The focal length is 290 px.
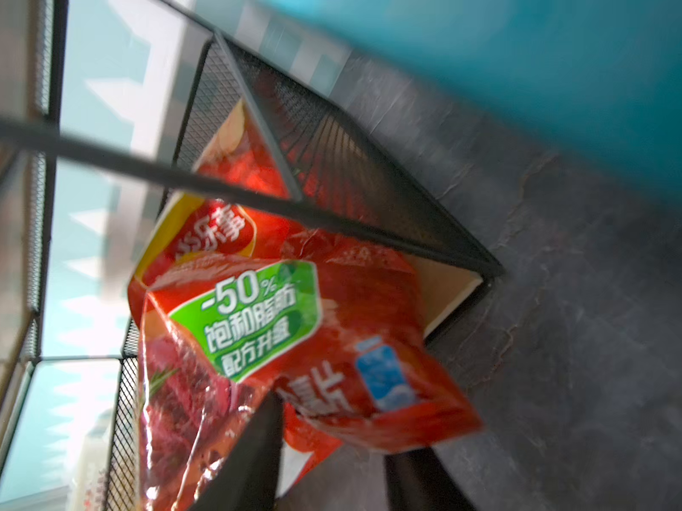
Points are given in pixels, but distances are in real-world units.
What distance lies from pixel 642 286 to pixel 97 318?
475 millimetres

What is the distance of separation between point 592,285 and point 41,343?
516 mm

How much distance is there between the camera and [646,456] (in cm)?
8.3

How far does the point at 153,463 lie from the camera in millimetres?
113

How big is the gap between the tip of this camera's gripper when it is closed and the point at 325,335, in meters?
0.032

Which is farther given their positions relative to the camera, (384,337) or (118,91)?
(118,91)

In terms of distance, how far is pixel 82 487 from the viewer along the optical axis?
0.579 m

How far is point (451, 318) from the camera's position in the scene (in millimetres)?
128

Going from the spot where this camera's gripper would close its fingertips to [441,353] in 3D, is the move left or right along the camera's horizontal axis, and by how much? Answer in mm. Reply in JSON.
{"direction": "right", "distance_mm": 48}

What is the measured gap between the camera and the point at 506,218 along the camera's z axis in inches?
4.57

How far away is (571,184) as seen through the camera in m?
0.101

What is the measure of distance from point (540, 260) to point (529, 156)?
38mm

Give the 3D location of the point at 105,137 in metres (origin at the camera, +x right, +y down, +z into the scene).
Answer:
(-0.196, -0.092, 0.229)

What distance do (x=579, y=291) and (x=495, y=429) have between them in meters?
0.056

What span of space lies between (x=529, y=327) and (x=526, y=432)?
34 millimetres

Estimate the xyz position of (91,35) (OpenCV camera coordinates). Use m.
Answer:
(-0.172, -0.142, 0.187)

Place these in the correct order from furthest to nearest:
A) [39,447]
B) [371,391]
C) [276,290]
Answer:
[39,447] > [276,290] > [371,391]

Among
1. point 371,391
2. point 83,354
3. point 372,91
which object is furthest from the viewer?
point 83,354

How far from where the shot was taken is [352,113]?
200 mm

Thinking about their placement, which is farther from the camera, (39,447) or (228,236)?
(39,447)

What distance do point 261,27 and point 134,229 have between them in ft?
0.735

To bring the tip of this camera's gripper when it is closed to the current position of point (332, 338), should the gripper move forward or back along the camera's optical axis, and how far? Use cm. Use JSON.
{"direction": "back", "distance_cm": 1.9}

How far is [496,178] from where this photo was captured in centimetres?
12.0

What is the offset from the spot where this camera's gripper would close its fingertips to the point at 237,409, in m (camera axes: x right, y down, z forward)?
(-0.033, 0.004, 0.007)

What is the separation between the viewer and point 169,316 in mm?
110

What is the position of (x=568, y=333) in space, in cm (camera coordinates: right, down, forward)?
(7.5, 2.4, 9.8)
